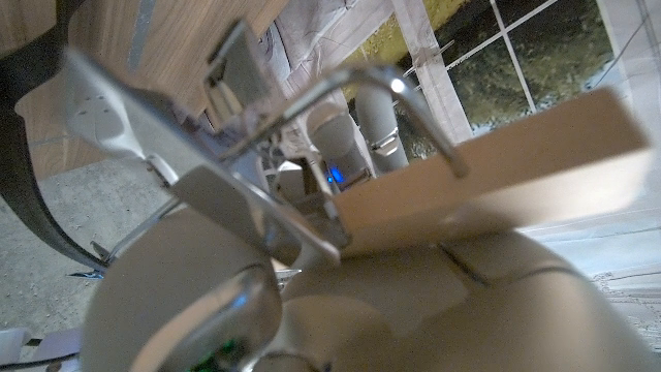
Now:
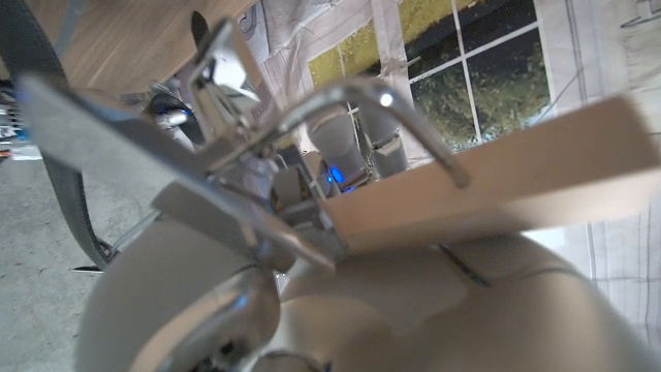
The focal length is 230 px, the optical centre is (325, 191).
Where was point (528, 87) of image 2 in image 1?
[585, 47]
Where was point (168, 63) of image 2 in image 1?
[199, 102]
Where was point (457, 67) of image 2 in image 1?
[497, 43]
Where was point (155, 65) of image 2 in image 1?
[189, 108]
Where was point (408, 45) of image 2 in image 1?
[438, 32]
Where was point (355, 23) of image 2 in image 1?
[376, 20]
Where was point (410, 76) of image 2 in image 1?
[446, 63]
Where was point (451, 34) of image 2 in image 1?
[486, 10]
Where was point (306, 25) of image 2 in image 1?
[324, 34]
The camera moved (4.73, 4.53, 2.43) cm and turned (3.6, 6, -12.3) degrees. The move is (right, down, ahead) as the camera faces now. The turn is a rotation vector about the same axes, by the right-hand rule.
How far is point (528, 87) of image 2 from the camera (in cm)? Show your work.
In image 1: (585, 47)
Lens distortion: small, but non-square pixels can throw off triangulation
Depth by eye ≈ 27.8 cm
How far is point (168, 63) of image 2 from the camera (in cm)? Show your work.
In image 1: (199, 102)
Lens distortion: small, but non-square pixels can throw off triangulation
Depth by eye ≈ 64.4 cm
